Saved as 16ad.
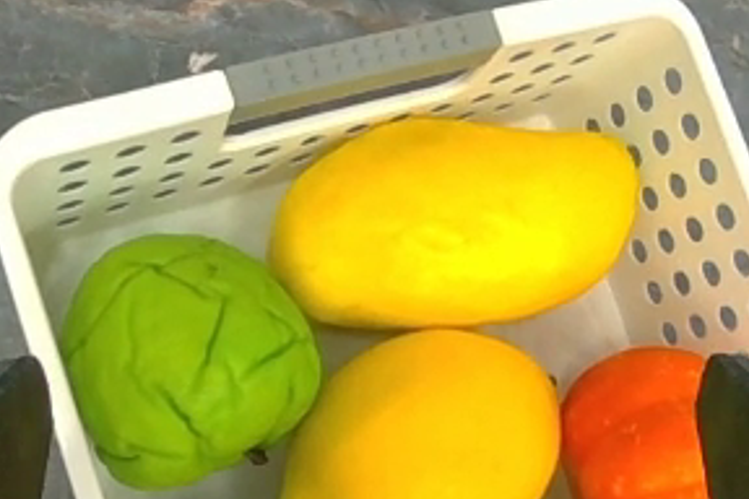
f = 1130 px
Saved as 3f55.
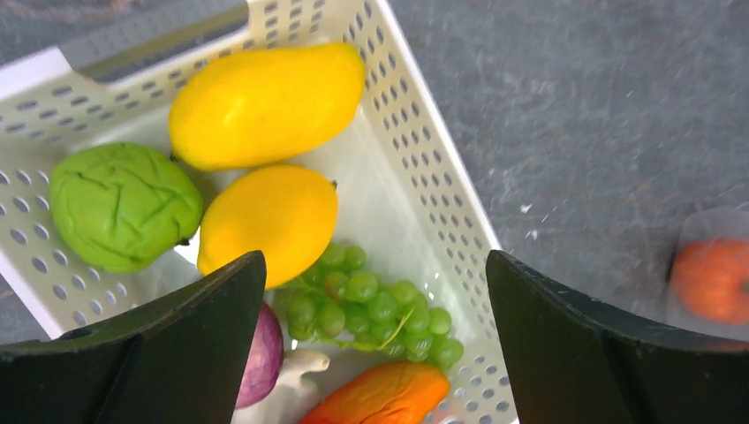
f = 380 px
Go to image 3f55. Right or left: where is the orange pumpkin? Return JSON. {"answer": "right"}
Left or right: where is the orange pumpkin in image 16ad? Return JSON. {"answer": "right"}
